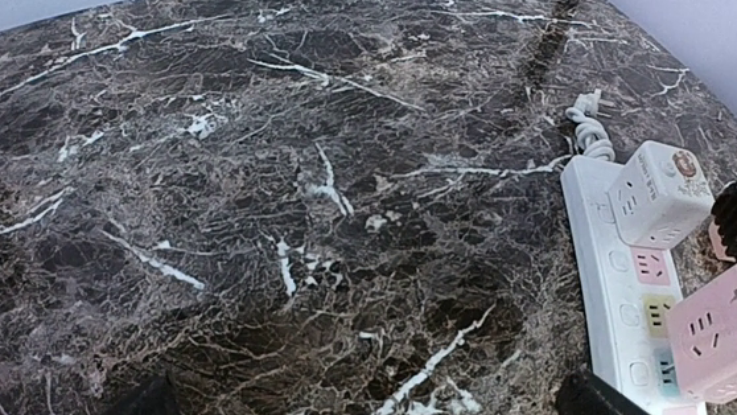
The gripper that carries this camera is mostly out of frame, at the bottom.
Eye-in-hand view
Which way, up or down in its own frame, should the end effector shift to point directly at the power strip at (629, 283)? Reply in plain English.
In the tool frame, the vertical direction toward the power strip at (629, 283) is down.
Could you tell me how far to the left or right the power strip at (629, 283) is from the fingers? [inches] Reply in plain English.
For the fingers to line up with the power strip at (629, 283), the hand should shift 7.1 in right.
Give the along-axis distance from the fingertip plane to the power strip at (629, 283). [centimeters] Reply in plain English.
Along the tool axis, the power strip at (629, 283) sits beyond the tool tip by 15.3 cm.
